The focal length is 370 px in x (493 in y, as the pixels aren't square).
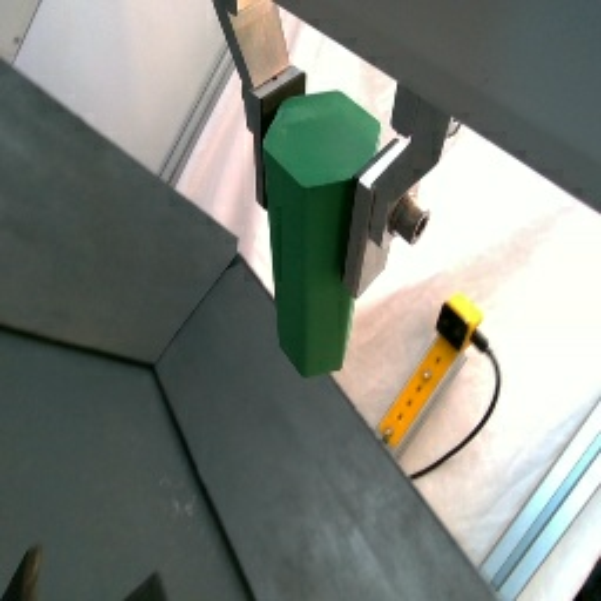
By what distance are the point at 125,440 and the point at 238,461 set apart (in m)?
0.13

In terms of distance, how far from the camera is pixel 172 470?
1.355ft

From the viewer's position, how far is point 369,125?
0.13 metres

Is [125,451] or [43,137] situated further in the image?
[43,137]

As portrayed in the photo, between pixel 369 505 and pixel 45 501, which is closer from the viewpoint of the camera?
pixel 45 501

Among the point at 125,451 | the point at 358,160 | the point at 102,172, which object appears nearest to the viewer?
the point at 358,160

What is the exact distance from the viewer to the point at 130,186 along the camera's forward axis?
0.50 m

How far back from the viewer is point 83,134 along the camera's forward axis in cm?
45.0

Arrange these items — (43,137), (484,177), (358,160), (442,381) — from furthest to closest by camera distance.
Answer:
(484,177)
(442,381)
(43,137)
(358,160)

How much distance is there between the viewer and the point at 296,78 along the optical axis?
0.13m

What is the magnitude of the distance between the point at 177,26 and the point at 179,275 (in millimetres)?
588

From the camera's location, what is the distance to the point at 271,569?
1.217 feet

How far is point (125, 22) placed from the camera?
0.83 metres

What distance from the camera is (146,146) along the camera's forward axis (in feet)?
3.11

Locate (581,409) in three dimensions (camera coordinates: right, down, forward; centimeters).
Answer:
(34.5, 9.6, 43.6)

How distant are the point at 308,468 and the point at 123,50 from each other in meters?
0.82

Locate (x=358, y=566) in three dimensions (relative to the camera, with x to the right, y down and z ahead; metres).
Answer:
(0.067, 0.204, 0.376)

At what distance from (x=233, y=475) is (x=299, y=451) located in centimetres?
8.1

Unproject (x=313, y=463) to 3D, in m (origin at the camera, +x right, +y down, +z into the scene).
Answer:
(0.024, 0.144, 0.439)

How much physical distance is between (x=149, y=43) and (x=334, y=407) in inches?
31.14

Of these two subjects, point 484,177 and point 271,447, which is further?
point 484,177

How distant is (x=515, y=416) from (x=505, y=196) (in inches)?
9.05

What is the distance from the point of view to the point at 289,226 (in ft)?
0.42
